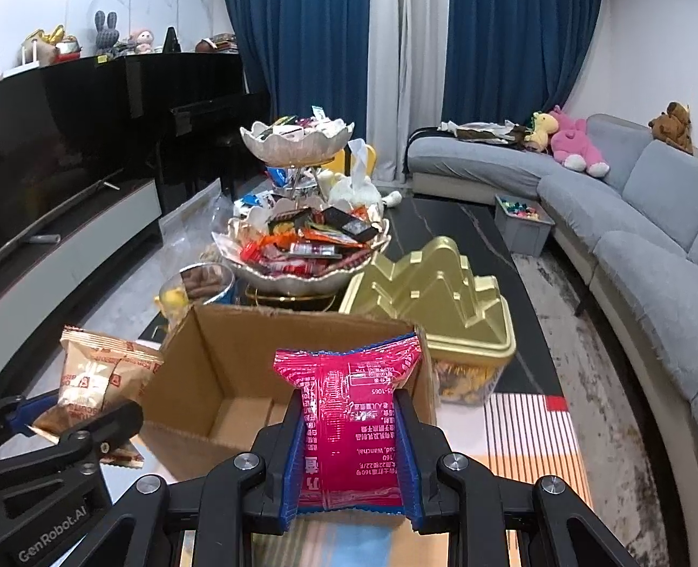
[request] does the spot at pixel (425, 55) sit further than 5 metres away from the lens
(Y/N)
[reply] N
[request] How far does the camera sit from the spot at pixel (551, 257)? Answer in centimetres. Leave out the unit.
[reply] 155.1
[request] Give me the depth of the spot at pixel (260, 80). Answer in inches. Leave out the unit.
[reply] 89.8
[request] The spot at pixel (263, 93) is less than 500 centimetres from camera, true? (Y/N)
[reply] Y
